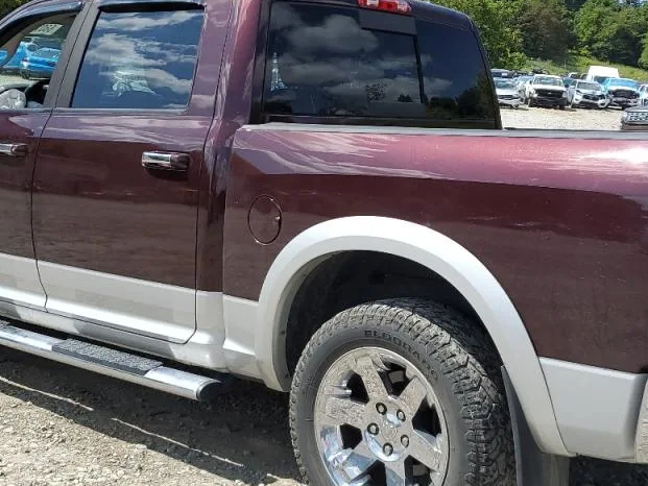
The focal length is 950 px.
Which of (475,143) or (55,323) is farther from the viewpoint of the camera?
(55,323)

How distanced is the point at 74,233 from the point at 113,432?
0.95 metres

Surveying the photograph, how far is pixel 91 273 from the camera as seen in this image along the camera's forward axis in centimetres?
412

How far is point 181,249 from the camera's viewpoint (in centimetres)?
374

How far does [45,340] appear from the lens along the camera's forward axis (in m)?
4.28

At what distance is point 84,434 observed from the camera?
437 cm

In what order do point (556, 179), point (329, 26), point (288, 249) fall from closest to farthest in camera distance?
1. point (556, 179)
2. point (288, 249)
3. point (329, 26)

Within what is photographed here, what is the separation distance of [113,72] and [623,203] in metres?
2.46

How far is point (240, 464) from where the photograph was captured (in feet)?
13.3

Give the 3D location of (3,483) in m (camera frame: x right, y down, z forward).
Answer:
(-1.27, 0.96, 3.83)

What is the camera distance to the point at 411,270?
3.32 metres

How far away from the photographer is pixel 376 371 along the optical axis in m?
3.20

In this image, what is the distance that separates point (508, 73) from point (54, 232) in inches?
2404

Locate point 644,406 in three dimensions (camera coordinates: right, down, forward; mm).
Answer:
(883, 450, 2589)

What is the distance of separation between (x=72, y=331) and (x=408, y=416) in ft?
5.96

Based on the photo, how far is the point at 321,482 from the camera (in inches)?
133

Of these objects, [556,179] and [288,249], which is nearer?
[556,179]

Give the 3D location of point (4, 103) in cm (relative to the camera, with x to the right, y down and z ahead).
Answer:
(-161, -70, 490)

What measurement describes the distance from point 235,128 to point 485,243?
1.20 metres

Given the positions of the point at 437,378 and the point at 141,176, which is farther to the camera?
the point at 141,176

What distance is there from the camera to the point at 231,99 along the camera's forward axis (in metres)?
3.69

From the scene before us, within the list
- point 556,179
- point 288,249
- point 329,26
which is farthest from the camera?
point 329,26

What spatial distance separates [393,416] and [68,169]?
1.88 meters
